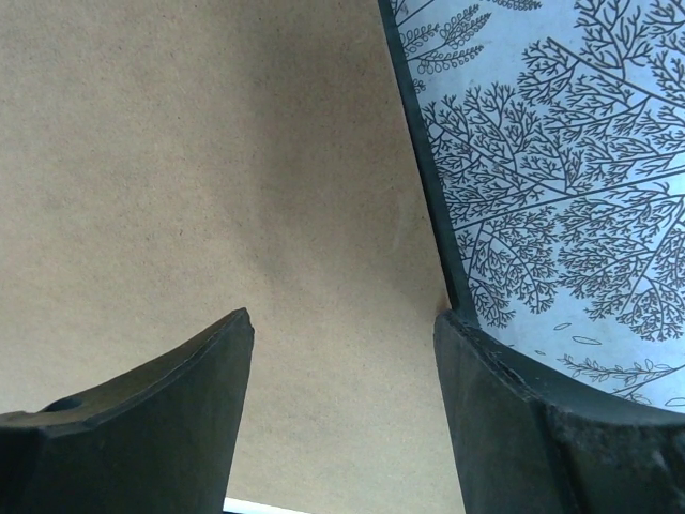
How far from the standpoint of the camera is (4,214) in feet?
0.681

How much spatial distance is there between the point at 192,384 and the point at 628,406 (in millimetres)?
78

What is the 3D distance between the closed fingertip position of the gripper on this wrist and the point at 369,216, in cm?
3.5

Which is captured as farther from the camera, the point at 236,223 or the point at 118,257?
the point at 118,257

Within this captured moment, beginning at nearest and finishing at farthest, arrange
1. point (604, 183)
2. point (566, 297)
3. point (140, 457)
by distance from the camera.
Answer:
point (140, 457)
point (604, 183)
point (566, 297)

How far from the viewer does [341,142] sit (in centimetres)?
14.3

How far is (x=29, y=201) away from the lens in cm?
19.8

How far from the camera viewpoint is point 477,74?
0.418 ft

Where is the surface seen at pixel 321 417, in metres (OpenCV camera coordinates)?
(-0.010, 0.073, 0.209)

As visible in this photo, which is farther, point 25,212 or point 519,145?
point 25,212

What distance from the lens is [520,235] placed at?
147mm

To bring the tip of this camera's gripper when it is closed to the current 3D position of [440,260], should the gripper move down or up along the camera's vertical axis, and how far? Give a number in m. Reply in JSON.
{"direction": "up", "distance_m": 0.019}

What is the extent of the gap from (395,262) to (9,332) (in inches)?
9.24

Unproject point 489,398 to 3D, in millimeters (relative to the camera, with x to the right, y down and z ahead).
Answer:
(29, 28, 92)

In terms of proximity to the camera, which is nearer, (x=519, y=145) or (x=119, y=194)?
(x=519, y=145)

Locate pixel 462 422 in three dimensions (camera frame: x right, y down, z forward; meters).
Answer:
(0.030, 0.041, 0.113)

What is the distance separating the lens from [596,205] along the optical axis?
0.134m

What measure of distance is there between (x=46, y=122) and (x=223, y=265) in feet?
0.276

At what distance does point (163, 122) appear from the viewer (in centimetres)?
15.8

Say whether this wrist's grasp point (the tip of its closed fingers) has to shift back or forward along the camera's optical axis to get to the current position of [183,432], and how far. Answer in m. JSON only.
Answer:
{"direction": "back", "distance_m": 0.062}

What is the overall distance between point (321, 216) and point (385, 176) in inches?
1.08

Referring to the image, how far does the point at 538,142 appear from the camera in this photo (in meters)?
0.131

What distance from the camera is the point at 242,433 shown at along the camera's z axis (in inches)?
9.23

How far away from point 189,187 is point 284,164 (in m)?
0.040

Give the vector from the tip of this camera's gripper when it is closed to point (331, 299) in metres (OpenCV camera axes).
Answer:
(-0.004, -0.004, 0.026)

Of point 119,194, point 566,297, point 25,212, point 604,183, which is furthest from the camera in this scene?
point 25,212

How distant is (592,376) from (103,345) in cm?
22.5
